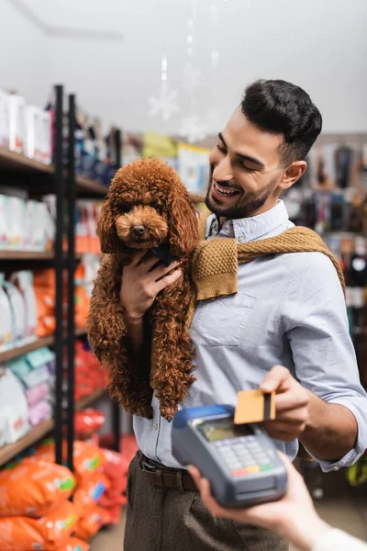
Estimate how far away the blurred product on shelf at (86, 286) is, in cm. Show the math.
Endpoints: (94, 254), (76, 328)
Real span ≈ 41.2 cm
Span in the image = √((94 − 76)² + (328 − 254)²) = 76 px
Focal length ≈ 550 px
Distance = focal length × real span / span in the image = 550 × 41.2 / 76 = 298.2 cm
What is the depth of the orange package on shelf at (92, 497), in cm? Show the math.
Endpoints: (103, 474), (78, 513)
Real span ≈ 22.5 cm
Span in the image = √((103 − 78)² + (513 − 474)²) = 46 px
Distance = focal length × real span / span in the image = 550 × 22.5 / 46 = 269.0 cm
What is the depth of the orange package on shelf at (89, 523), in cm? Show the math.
Endpoints: (74, 535), (104, 509)
Real span ≈ 18.9 cm
Span in the image = √((104 − 74)² + (535 − 509)²) = 40 px
Distance = focal length × real span / span in the image = 550 × 18.9 / 40 = 259.9 cm
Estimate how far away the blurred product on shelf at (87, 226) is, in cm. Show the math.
Endpoints: (89, 200), (87, 253)
Real span ≈ 29.5 cm
Span in the image = √((89 − 87)² + (253 − 200)²) = 53 px
Distance = focal length × real span / span in the image = 550 × 29.5 / 53 = 306.1 cm
